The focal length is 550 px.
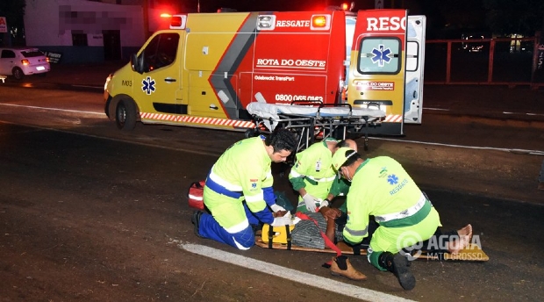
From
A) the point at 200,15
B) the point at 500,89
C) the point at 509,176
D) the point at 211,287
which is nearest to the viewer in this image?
the point at 211,287

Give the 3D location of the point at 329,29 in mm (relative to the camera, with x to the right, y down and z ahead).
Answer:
(1036, -2190, 9898)

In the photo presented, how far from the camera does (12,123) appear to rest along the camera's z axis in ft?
43.6

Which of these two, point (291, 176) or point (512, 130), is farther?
point (512, 130)

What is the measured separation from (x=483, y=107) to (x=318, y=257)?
1318 cm

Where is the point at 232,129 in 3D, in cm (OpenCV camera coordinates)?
(-80, -43, 1105)

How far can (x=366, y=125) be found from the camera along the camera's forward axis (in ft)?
27.3

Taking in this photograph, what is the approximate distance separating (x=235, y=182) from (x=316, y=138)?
4256mm

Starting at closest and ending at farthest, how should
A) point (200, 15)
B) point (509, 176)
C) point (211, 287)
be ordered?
point (211, 287) → point (509, 176) → point (200, 15)

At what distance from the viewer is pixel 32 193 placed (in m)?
7.60

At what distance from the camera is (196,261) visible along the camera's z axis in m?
5.43

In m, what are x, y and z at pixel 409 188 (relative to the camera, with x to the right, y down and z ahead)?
(1.24, 0.34, 4.96)

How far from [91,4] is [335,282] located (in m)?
36.8

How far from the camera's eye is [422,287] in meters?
4.93

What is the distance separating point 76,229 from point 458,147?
779 cm

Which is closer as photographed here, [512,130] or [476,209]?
[476,209]

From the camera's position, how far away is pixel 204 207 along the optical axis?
6.96 m

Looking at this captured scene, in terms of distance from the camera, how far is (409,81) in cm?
1039

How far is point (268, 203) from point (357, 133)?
14.2 feet

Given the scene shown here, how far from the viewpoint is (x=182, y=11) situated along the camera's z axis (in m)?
41.2

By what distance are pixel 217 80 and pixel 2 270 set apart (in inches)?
254

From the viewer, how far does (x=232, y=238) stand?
5656 millimetres

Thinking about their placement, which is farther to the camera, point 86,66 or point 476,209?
point 86,66
